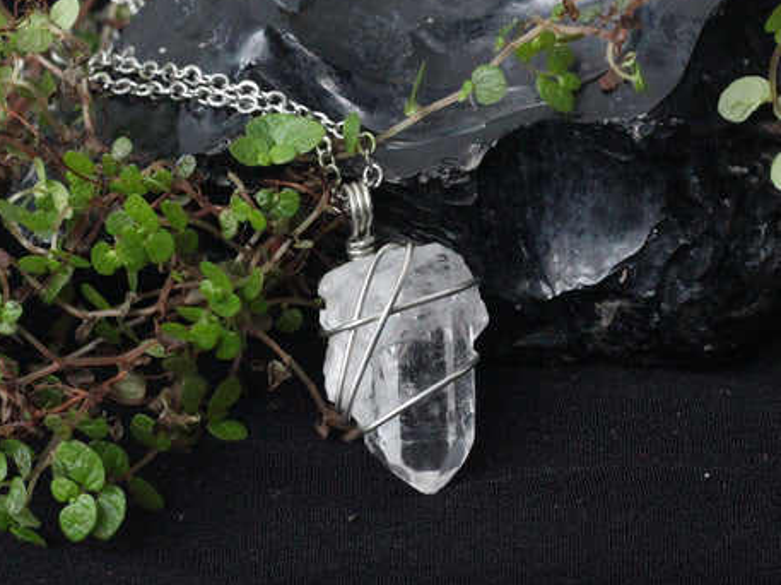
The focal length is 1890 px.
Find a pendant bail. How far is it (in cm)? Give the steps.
Position in the image: (358, 218)
Edge pixels: (352, 182), (363, 257)
Span in pixels = √((363 - 352)² + (257 - 182)²) = 76 px
Real span ≈ 1.0 cm
Distance = focal length · real span / span in pixels = 1890 · 1.0 / 76 = 24.9 cm
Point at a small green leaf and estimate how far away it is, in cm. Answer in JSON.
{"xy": [293, 132], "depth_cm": 25.4}
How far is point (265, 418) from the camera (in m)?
0.27
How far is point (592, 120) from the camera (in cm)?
25.8
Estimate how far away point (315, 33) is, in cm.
27.8
